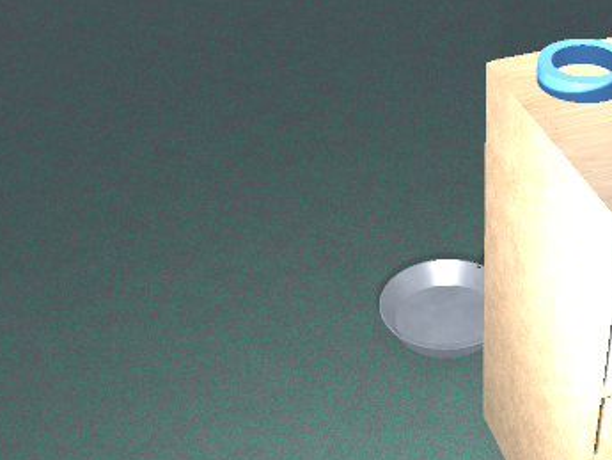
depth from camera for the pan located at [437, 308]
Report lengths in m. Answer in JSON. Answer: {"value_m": 1.66}
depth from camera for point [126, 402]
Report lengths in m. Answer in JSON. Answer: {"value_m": 1.58}
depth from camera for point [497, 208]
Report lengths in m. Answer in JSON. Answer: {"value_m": 1.15}
